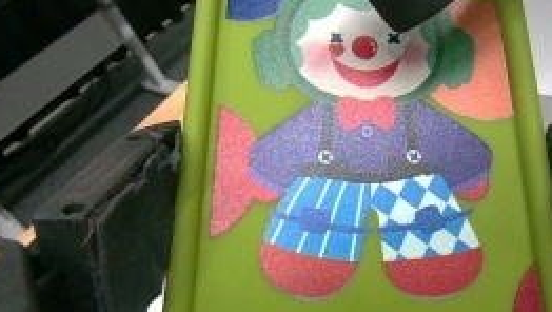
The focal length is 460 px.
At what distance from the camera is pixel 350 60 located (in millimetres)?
92

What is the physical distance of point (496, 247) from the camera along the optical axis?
8.0 centimetres

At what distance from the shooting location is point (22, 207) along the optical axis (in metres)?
1.711

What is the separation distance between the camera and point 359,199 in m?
0.084

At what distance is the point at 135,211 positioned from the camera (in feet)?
0.236

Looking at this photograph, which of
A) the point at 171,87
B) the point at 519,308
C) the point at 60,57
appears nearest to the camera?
the point at 519,308

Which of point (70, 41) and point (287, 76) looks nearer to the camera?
point (287, 76)

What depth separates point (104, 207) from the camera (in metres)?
0.065

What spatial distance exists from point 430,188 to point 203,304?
4.5 cm

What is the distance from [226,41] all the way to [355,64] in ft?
0.089

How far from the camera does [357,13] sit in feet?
0.312

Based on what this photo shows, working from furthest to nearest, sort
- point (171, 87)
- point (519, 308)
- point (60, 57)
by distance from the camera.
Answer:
point (171, 87)
point (60, 57)
point (519, 308)

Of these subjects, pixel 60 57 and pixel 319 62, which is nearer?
pixel 319 62

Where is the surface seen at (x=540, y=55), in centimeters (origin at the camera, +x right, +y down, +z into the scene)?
(16.5, -6.2, 26.9)

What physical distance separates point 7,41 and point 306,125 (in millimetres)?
1982

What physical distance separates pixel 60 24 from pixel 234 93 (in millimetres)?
2046

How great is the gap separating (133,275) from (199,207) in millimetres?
18

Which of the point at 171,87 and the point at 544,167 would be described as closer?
the point at 544,167

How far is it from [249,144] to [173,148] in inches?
0.55

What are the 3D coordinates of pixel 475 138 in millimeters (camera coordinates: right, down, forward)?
(38, -3, 85)

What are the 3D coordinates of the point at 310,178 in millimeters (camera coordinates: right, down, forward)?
(7, 4, 86)

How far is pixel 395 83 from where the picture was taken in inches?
3.53

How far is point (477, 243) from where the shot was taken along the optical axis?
0.262ft
